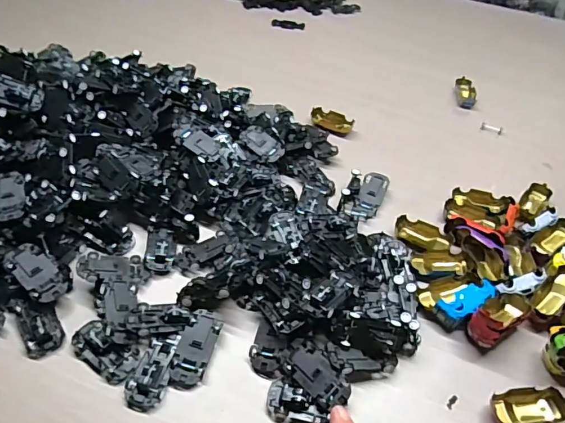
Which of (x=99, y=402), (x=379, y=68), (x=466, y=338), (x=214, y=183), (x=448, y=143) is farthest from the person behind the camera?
(x=379, y=68)

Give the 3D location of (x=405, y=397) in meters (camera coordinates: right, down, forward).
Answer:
(0.106, 0.160, 0.379)

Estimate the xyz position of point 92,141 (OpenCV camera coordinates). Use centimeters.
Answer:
(-21.5, -8.0, 52.1)

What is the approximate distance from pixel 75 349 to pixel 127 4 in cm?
75.1

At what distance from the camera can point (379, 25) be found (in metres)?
0.884

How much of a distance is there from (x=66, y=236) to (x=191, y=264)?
5.35 inches

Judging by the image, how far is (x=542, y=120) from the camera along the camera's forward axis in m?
0.677

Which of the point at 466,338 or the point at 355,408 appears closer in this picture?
the point at 355,408

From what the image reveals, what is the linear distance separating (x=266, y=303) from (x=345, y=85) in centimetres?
45.4

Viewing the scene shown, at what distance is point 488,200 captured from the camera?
53.9cm

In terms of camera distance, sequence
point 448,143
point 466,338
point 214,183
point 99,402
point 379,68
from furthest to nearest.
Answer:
point 379,68 → point 448,143 → point 214,183 → point 466,338 → point 99,402

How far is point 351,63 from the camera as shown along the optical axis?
0.779 metres

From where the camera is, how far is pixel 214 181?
1.626ft

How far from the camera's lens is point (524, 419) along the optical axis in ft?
1.230

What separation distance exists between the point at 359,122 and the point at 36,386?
50.9 centimetres

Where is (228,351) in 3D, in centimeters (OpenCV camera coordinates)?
(-4.8, 12.6, 40.4)

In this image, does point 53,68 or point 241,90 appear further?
point 241,90

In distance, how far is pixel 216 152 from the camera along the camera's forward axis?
0.532 meters

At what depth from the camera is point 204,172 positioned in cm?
50.4

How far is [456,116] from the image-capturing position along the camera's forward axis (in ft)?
2.229

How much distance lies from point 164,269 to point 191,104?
0.227 metres

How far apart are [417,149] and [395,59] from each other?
25.0cm
